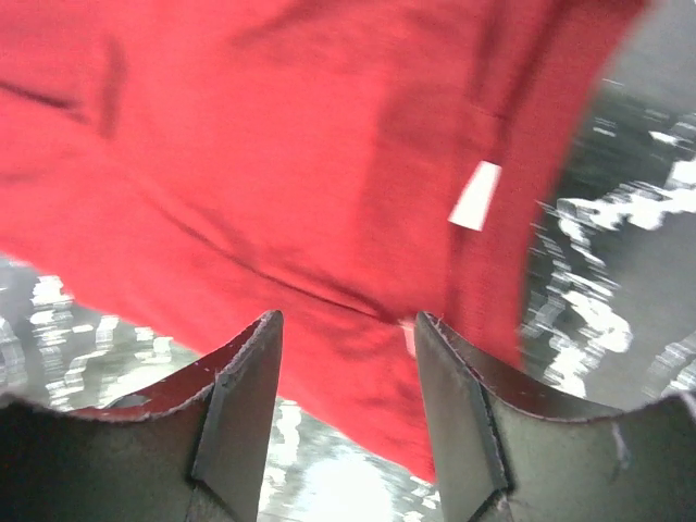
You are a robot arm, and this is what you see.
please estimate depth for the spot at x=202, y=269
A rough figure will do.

Somewhere near 25 cm.

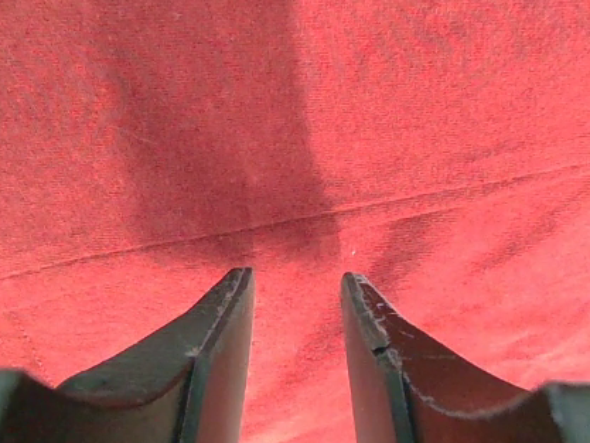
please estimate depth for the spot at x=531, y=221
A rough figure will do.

Somewhere near 16 cm.

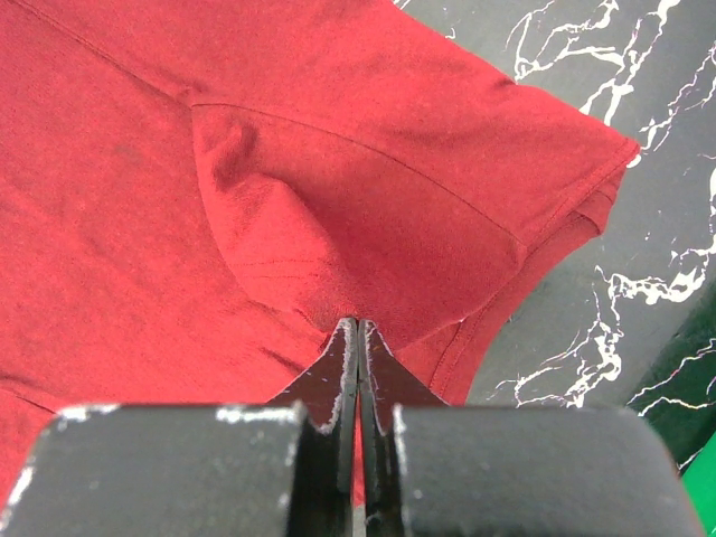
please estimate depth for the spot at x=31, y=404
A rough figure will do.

Somewhere near 27 cm.

